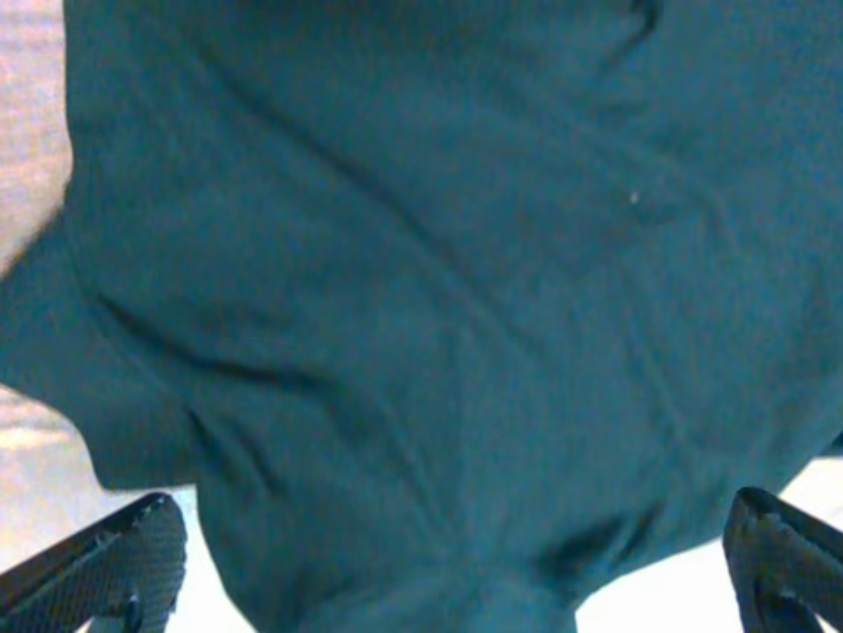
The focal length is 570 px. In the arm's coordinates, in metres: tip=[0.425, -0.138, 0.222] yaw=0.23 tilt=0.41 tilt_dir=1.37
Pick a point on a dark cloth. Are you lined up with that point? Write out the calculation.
Dark cloth: at (492, 269)
Spot straight below the gripper: (368, 344)
Offset right in the image ≈ 0.069 m
Offset up in the image ≈ 0.042 m
Image right, in the arm's axes = (cos(yaw), sin(yaw)) = (cos(0.23), sin(0.23)) = (0.974, 0.228)
Image up, in the arm's axes = (-sin(yaw), cos(yaw)) = (-0.228, 0.974)
Move = offset right × image right + offset up × image up = 0.069 × (0.974, 0.228) + 0.042 × (-0.228, 0.974) = (0.058, 0.057) m
Target = tip + move = (0.425, -0.138) + (0.058, 0.057) = (0.483, -0.081) m
Distance to move = √(0.058² + 0.057²) = 0.081 m
Lined up (within 0.02 m)? 0.081 ≥ 0.02, so no
